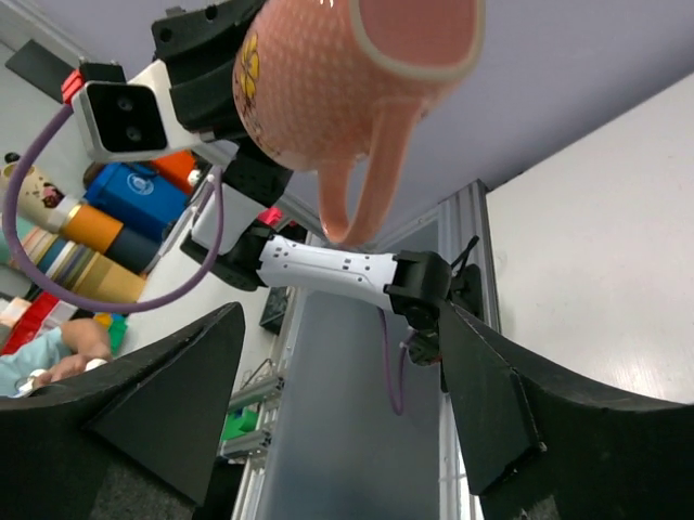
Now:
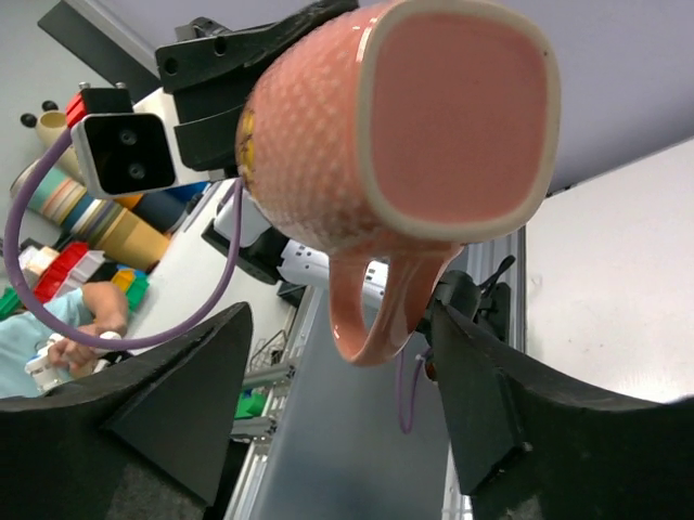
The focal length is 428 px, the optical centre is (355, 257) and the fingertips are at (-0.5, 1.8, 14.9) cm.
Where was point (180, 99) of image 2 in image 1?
[172, 67]
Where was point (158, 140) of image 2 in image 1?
[151, 109]
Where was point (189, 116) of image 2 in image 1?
[181, 80]
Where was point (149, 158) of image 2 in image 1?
[143, 124]
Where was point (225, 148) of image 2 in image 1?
[216, 102]
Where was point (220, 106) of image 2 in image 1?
[210, 68]
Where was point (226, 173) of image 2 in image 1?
[215, 136]
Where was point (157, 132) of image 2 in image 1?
[150, 102]
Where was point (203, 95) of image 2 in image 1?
[193, 64]
